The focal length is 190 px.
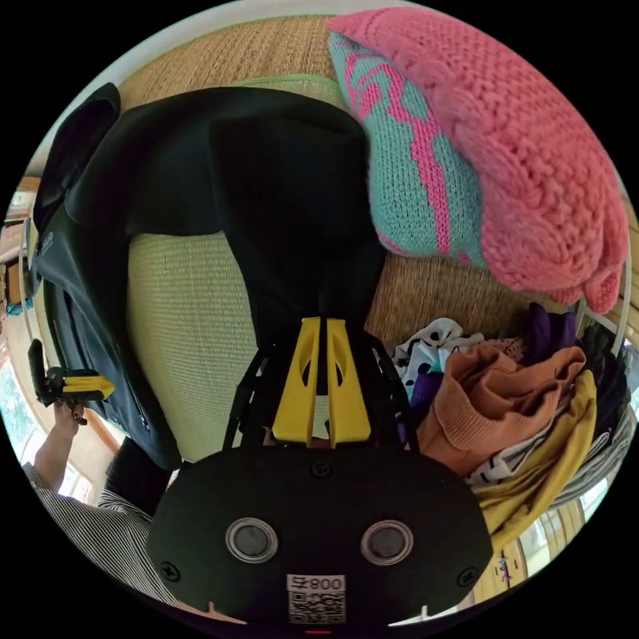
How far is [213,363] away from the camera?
23.3 centimetres

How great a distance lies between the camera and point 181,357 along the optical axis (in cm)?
23.7

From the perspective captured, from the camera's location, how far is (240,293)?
0.200m
